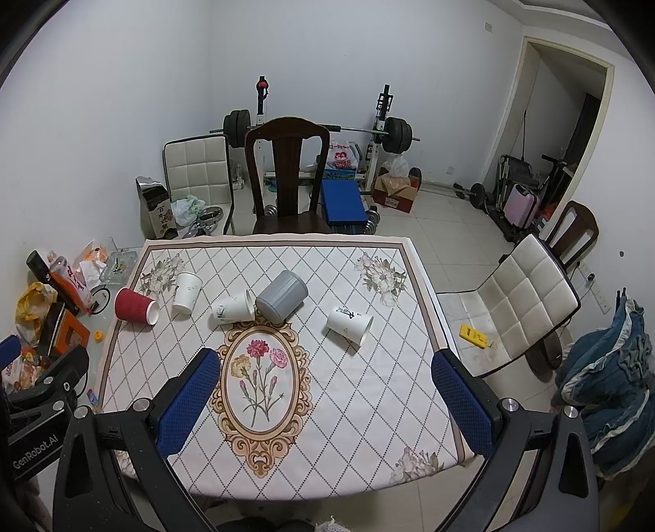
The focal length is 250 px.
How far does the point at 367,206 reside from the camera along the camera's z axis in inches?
86.04

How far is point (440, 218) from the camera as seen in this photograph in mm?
2255

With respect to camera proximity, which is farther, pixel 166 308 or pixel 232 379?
pixel 166 308

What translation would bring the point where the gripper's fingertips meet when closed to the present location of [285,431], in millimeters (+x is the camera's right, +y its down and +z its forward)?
(-81, 265, 290)

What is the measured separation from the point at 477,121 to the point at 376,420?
2.963 m

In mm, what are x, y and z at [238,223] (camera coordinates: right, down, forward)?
(-699, -426, 1900)

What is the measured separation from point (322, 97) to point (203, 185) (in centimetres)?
134.5

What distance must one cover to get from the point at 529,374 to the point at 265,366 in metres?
1.766

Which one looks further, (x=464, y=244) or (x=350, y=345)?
(x=464, y=244)

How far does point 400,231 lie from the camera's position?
202.1cm

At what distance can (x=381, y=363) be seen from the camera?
0.536 meters

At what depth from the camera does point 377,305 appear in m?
0.640

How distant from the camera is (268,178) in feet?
7.460

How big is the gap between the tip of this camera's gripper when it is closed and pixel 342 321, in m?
0.414

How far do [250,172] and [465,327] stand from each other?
1.258 meters

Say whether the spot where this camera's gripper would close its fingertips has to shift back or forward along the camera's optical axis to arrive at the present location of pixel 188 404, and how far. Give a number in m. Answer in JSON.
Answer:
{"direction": "back", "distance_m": 0.052}

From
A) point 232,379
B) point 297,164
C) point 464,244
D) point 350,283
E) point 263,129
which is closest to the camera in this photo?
point 232,379

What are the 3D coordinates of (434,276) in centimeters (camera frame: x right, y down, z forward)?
(79.5, -0.7, 172.7)

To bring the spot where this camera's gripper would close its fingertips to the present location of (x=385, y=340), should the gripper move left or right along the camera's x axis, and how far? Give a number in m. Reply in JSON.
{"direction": "right", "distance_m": 0.140}

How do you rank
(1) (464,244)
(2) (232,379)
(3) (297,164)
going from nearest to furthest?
(2) (232,379) < (3) (297,164) < (1) (464,244)

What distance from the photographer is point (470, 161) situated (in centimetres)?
240.5

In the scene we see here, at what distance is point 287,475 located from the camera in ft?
1.181

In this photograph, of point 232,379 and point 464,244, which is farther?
point 464,244

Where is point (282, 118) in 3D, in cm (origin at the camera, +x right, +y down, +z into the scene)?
(-21.1, -75.9, 102.3)

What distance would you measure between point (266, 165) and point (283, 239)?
1.828m

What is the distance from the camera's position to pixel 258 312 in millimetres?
593

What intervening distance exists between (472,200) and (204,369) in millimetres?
3225
